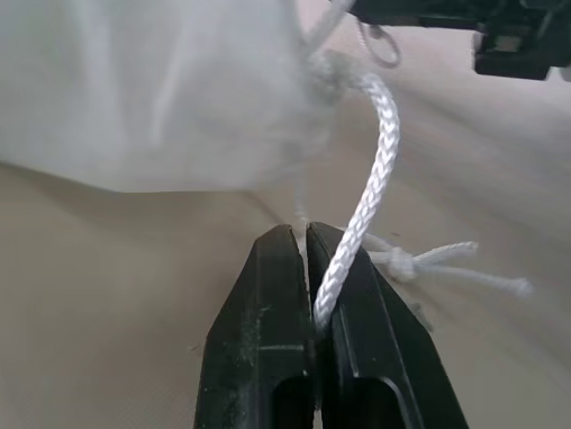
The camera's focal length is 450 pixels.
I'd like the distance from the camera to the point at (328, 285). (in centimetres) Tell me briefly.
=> Along the camera's viewing axis, the point at (328, 285) is 6.9 cm out.
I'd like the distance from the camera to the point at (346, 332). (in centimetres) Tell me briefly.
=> Along the camera's viewing axis, the point at (346, 332) is 6.3 cm out.
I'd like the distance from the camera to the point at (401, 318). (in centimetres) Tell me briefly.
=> Along the camera's viewing axis, the point at (401, 318) is 6.6 cm out.
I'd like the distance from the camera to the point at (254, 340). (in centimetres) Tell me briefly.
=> Along the camera's viewing axis, the point at (254, 340) is 6.2 cm out.
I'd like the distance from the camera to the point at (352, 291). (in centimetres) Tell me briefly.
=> Along the camera's viewing axis, the point at (352, 291) is 6.9 cm out.
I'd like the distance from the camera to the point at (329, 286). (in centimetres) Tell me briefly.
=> Along the camera's viewing axis, the point at (329, 286) is 6.9 cm out.
